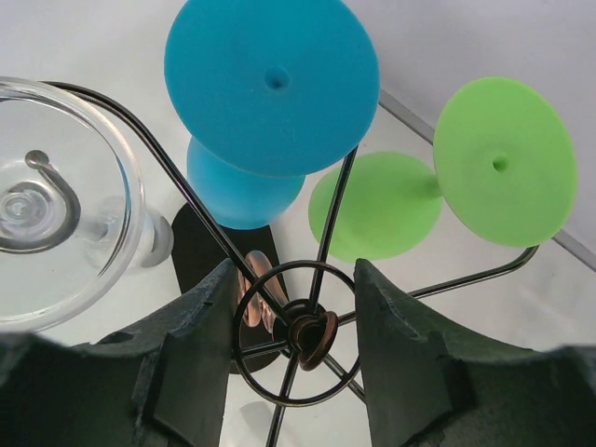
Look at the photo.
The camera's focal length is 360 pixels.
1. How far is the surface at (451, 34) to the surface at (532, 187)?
Estimated: 13.4 in.
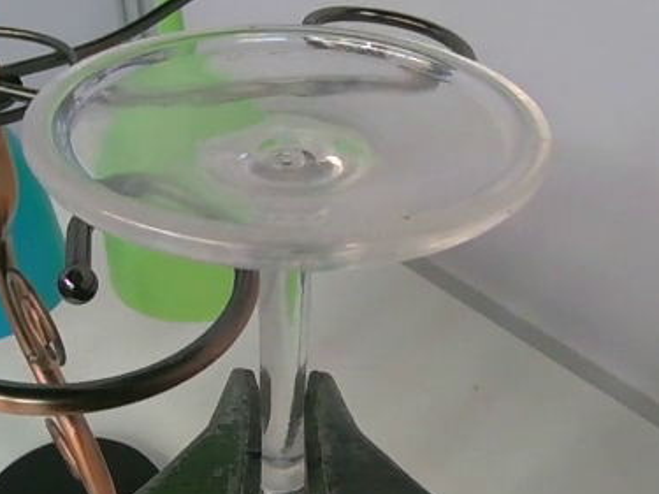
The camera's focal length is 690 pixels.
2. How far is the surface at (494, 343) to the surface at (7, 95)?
Estimated: 17.9 in.
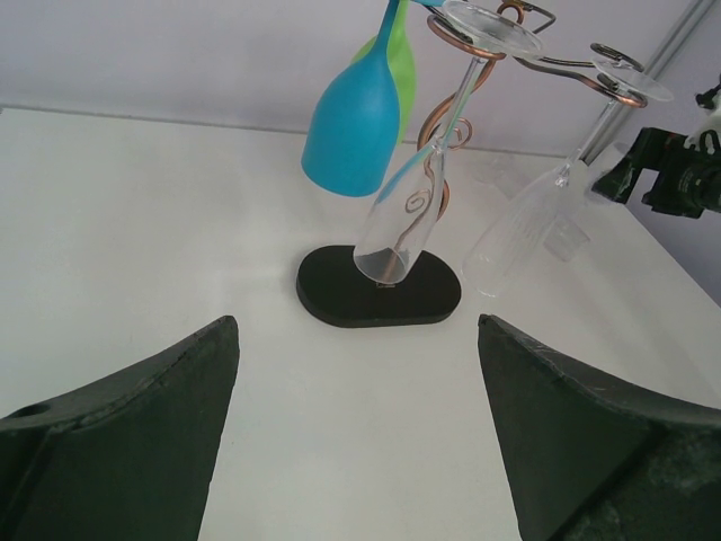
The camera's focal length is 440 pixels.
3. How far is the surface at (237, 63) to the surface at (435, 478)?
Estimated: 25.6 in.
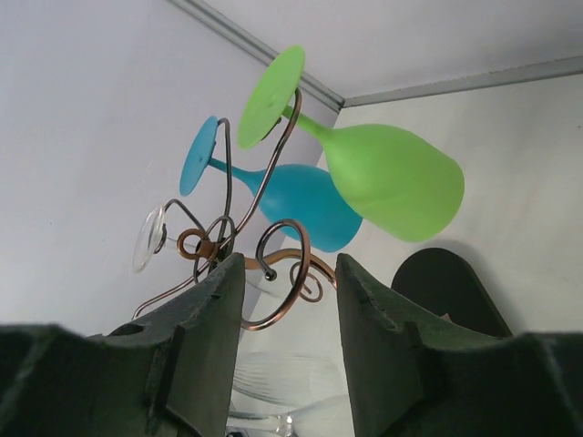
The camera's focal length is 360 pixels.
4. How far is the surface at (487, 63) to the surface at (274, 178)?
Estimated: 15.7 in.
